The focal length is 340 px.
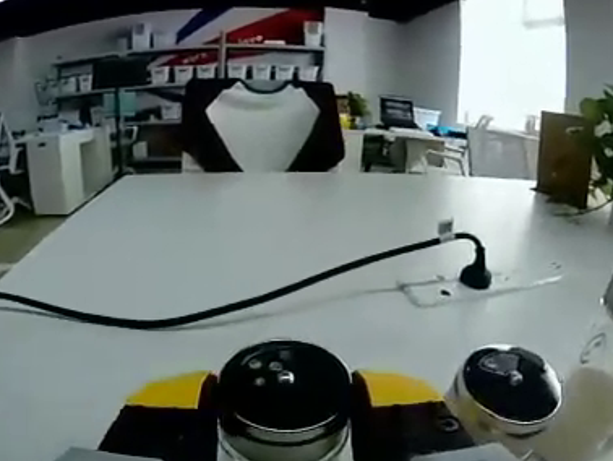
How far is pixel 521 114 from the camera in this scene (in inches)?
106.00

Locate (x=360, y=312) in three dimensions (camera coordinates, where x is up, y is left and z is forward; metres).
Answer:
(-0.072, -0.049, 0.294)

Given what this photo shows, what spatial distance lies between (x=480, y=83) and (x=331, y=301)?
3901mm

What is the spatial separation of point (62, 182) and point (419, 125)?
3383 mm

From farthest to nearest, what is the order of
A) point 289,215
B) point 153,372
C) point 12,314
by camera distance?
point 289,215 → point 12,314 → point 153,372

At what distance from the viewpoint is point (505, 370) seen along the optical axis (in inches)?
3.97

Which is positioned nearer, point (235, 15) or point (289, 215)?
point (289, 215)

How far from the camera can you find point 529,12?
7.324ft

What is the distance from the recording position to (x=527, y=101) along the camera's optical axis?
2.566 metres

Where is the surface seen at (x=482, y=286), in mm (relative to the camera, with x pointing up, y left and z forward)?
(-60, -190, 330)

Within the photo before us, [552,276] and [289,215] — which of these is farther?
[289,215]

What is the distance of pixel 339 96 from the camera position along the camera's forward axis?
3.055 meters

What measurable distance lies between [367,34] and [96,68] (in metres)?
3.827

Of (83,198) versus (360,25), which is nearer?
(83,198)

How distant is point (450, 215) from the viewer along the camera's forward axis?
0.595 meters

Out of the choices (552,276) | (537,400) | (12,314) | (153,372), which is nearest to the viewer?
(537,400)

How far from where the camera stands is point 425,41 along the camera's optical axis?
4134 mm

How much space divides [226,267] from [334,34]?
507.9 centimetres

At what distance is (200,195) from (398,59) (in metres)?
5.118

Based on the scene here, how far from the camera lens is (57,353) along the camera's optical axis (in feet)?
0.648

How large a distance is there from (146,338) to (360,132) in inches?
102.62

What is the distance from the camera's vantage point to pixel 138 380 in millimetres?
193

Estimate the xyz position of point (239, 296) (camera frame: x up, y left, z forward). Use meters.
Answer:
(-0.061, 0.062, 0.306)
